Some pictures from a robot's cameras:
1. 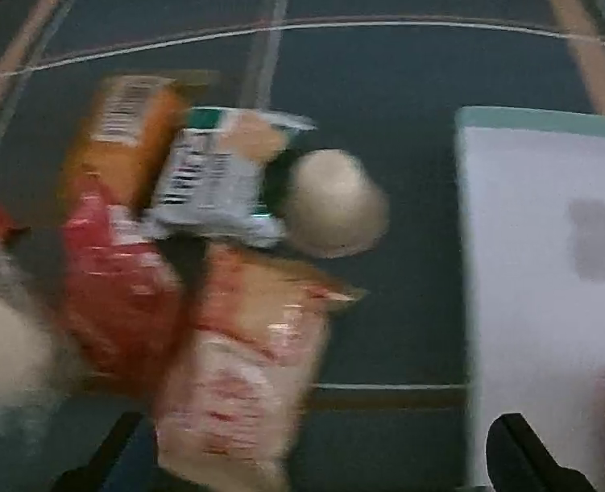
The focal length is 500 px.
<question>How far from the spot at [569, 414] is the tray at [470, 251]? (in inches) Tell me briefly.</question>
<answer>About 3 inches apart.</answer>
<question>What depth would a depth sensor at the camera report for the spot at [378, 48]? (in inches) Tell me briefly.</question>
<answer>Roughly 11 inches.</answer>
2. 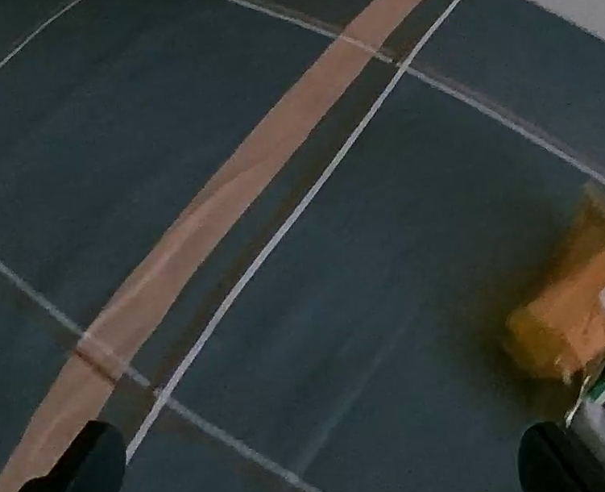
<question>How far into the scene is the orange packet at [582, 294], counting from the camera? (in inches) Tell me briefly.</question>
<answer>About 7 inches.</answer>
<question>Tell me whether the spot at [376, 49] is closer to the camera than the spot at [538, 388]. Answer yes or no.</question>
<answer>No</answer>
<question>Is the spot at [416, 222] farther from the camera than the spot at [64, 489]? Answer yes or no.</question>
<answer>Yes</answer>
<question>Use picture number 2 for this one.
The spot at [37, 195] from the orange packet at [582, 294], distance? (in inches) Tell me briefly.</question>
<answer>10 inches or so.</answer>
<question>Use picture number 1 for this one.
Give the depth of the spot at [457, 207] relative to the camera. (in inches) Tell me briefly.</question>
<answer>9 inches.</answer>
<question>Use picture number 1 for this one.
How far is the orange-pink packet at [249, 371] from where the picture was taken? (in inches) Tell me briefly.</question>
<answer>Somewhere near 7 inches.</answer>
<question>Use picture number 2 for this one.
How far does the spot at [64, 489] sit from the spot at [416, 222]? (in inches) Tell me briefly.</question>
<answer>About 7 inches.</answer>
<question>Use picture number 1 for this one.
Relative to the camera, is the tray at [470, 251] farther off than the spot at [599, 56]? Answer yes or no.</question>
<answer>No</answer>
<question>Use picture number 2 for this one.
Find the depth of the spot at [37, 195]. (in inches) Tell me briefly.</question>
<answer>Somewhere near 9 inches.</answer>
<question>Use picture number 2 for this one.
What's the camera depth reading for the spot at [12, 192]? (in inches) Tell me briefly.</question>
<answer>9 inches.</answer>
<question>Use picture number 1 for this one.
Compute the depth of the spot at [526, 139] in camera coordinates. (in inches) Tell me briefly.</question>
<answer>Somewhere near 9 inches.</answer>
